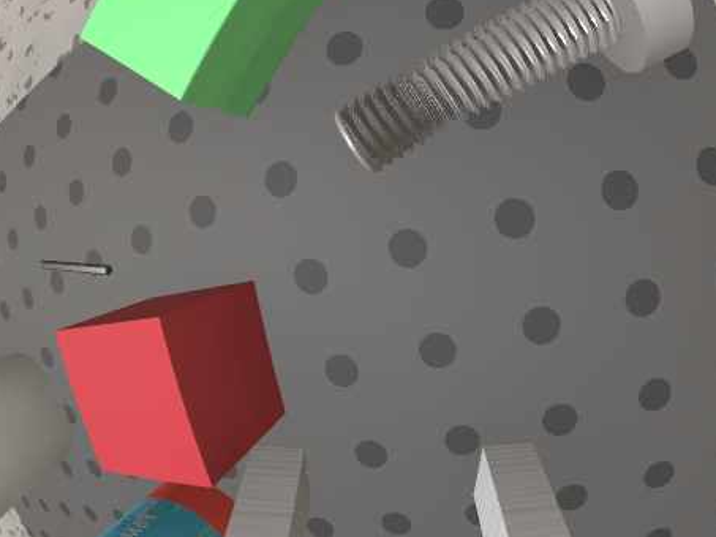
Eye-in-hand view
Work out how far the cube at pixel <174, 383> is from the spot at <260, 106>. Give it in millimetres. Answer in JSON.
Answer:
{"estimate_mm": 71}
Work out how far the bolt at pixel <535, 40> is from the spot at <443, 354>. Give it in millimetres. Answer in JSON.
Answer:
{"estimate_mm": 74}
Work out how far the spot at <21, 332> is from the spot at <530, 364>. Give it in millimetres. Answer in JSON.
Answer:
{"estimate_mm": 199}
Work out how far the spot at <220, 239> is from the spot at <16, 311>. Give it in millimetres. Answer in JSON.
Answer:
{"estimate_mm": 122}
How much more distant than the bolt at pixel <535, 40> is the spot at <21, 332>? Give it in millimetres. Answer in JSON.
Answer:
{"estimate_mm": 88}
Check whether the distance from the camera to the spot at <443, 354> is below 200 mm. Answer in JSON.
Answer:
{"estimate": true}
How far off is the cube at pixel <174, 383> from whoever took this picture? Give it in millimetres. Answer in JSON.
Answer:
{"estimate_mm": 84}
